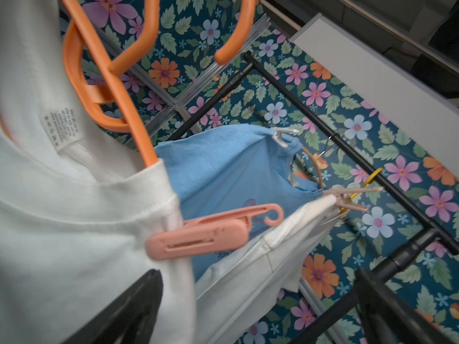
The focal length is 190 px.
What's the straight-line gap from fingertip to the light blue t-shirt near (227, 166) (cm)?
25.8 cm
